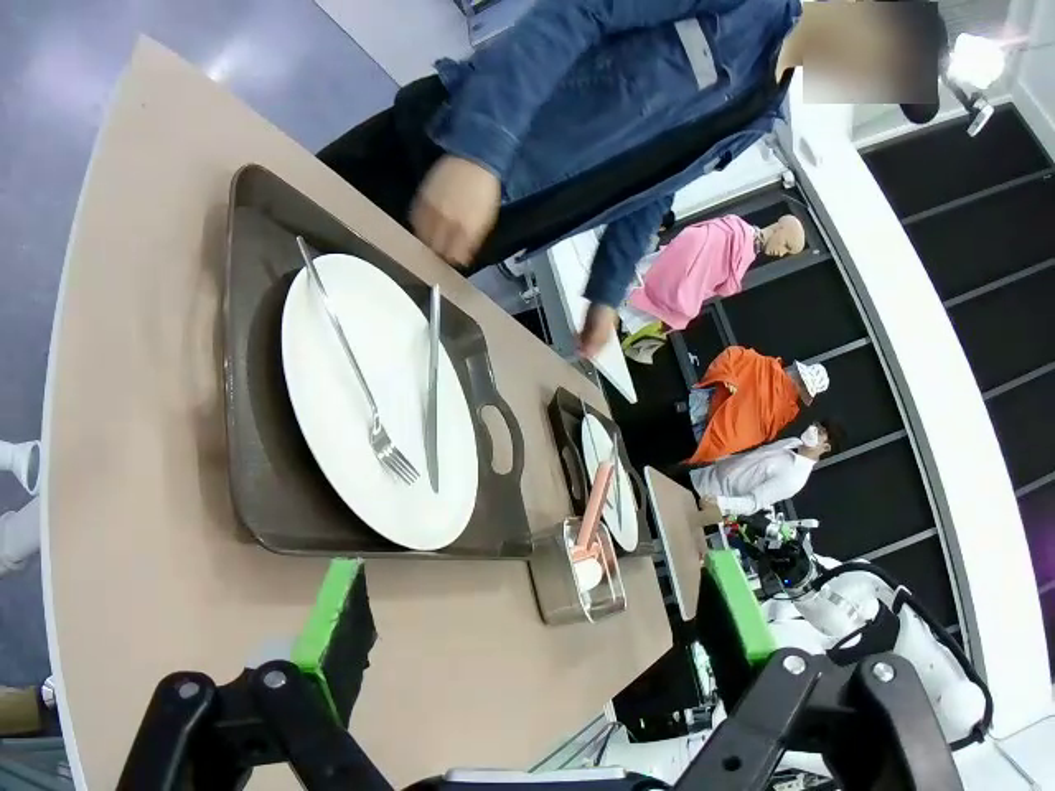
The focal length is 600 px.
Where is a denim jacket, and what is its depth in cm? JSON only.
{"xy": [610, 58], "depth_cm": 66.0}
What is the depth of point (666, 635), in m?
1.147
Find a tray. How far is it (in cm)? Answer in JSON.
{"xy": [287, 506], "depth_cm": 35.0}
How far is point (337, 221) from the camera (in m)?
0.471
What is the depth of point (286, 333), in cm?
37.6
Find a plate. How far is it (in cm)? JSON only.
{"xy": [386, 328], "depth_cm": 51.6}
